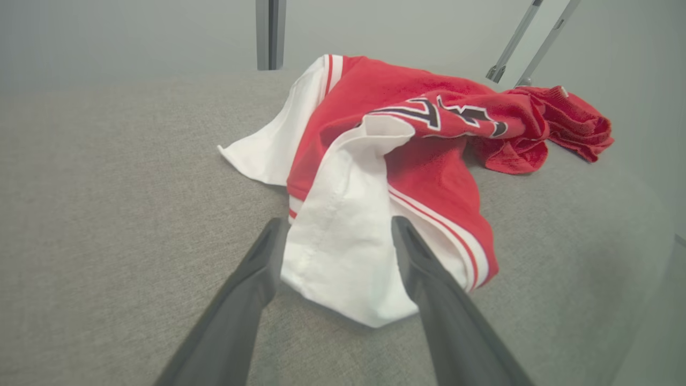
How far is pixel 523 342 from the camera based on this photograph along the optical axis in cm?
17.1

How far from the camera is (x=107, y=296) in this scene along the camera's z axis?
0.432 feet

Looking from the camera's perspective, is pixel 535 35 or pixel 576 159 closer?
pixel 576 159

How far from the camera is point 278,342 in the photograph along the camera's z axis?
137mm

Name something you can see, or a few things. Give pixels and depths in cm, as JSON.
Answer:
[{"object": "crumpled red-and-white jersey", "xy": [424, 165], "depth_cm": 19.0}]

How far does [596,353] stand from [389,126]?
0.726 feet

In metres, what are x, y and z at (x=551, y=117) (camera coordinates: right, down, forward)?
(0.296, -0.123, 0.361)

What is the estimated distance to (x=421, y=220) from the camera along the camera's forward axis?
0.16m

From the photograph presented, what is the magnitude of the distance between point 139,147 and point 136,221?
0.256ft

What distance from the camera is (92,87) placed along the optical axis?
0.872 ft

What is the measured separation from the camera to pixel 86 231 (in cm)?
15.0

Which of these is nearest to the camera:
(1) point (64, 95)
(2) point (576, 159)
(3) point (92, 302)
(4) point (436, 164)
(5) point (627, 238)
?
(3) point (92, 302)

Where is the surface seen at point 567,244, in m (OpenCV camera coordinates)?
(0.211, 0.038, 0.239)

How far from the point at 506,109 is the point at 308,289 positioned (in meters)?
0.24

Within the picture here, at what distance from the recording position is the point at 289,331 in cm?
14.2

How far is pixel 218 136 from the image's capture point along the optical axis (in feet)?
0.75

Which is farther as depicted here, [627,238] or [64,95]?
[627,238]

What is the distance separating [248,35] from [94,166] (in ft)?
1.69
